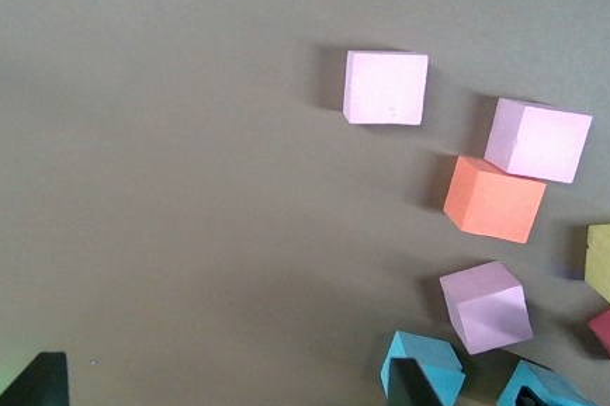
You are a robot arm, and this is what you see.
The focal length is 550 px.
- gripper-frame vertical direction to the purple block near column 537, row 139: up
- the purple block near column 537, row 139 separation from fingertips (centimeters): 41.1
